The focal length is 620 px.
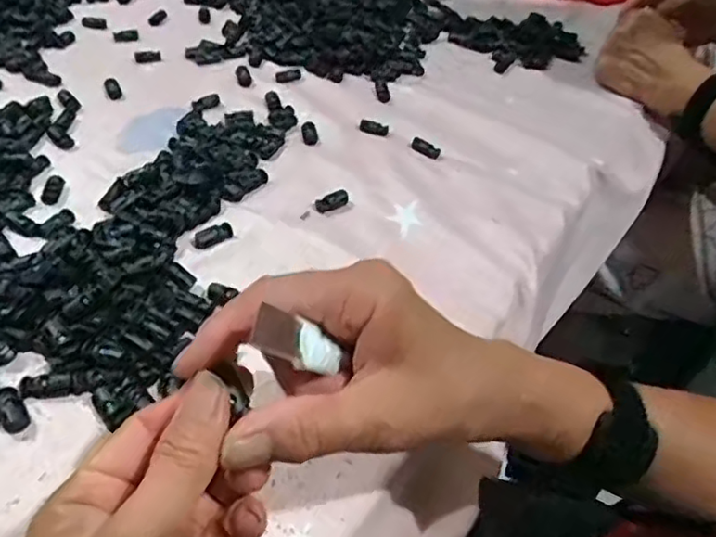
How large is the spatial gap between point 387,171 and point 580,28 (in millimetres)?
383

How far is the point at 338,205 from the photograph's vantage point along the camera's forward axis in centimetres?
49.3

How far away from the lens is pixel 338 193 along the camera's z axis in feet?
1.62

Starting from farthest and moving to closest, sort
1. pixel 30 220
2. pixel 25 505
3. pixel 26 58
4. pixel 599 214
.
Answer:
pixel 26 58
pixel 599 214
pixel 30 220
pixel 25 505

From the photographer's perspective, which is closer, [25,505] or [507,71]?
[25,505]

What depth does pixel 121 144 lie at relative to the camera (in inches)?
21.39

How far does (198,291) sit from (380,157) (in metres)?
0.21

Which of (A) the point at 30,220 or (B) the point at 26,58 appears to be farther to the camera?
(B) the point at 26,58

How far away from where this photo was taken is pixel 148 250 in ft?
1.39

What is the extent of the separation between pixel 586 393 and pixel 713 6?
59.7 centimetres

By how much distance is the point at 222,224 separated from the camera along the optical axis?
45.7 cm

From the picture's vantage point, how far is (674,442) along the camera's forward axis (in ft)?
0.97

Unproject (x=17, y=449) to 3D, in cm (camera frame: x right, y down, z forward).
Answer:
(-18.2, 9.6, 32.9)

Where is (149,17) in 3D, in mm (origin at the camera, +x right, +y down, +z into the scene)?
(-239, -288, 706)

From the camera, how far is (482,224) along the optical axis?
481 mm

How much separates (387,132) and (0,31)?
43.3 centimetres

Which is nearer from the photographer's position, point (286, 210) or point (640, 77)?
point (286, 210)

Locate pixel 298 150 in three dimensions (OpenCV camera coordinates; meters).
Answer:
(-0.053, -0.104, 0.544)

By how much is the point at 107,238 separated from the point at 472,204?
0.914ft

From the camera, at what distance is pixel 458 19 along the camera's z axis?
738 millimetres

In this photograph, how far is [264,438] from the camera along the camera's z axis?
0.22m

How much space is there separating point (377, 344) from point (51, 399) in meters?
0.22

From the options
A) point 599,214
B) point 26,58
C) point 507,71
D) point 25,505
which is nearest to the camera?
point 25,505
